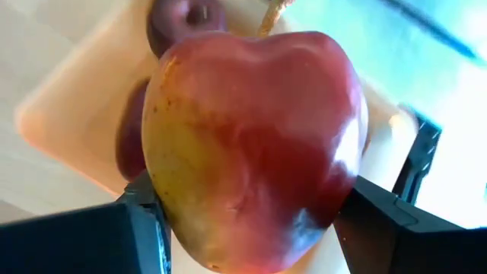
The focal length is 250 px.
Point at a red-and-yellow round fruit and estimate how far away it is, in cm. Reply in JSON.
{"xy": [251, 145], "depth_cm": 6.5}
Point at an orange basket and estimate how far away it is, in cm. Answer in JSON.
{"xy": [62, 114], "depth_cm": 22.0}
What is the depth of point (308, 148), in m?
0.067
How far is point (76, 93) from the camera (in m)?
0.225
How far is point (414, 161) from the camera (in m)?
0.259
